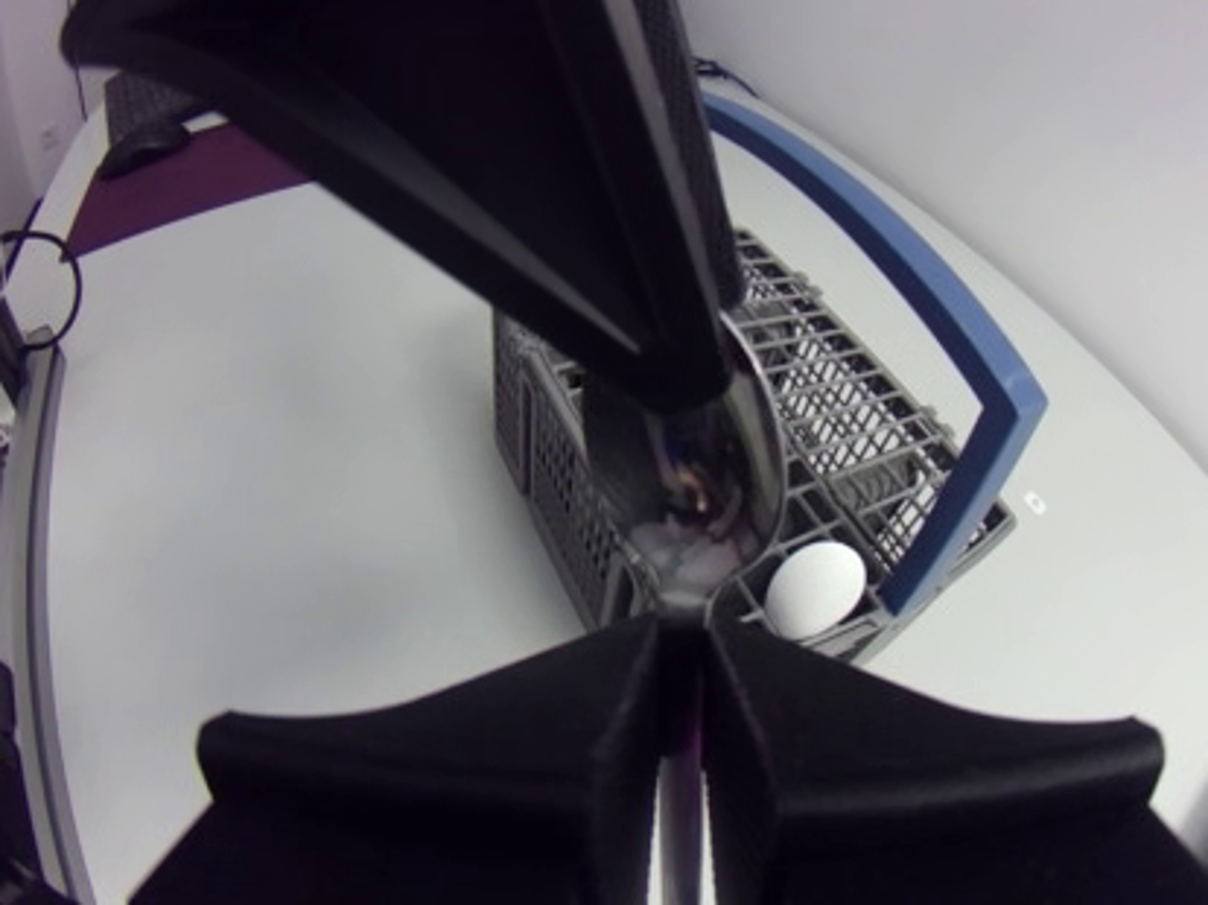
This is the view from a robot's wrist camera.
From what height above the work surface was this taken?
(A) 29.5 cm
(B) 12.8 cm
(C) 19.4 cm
A
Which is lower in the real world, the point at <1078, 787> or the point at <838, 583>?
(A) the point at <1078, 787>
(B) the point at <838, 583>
B
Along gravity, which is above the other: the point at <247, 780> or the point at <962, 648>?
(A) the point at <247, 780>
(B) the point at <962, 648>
A
